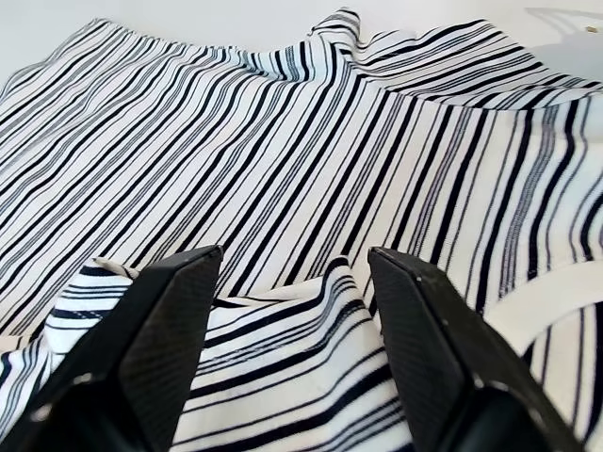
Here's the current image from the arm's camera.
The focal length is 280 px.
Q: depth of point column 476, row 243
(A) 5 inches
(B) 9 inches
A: A
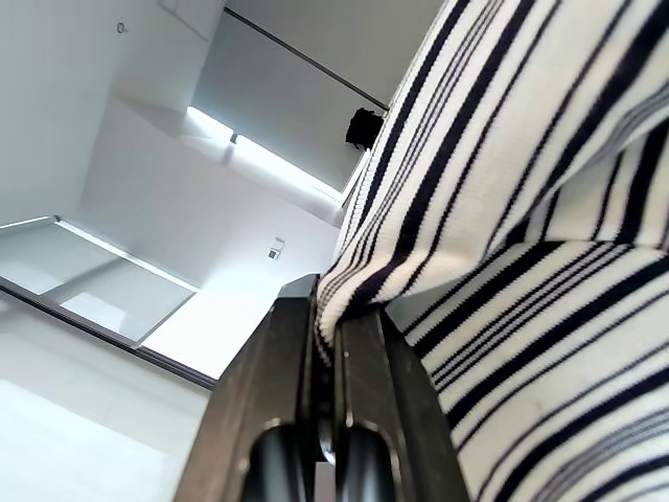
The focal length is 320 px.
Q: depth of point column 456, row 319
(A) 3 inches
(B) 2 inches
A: A
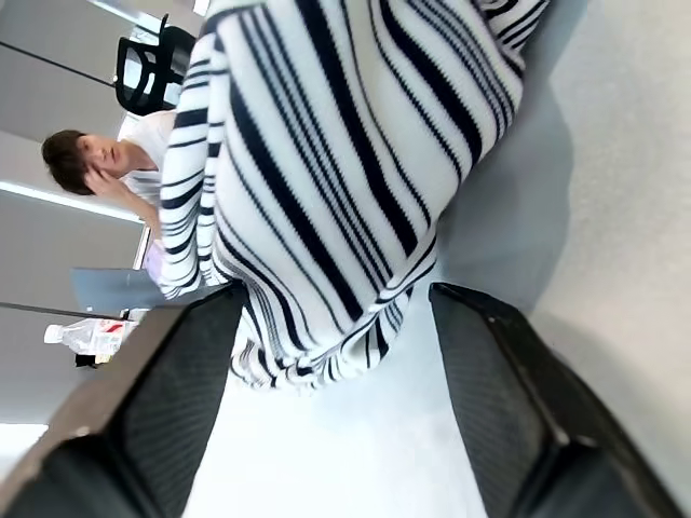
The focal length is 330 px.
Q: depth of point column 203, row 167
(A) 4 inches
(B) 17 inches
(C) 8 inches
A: A
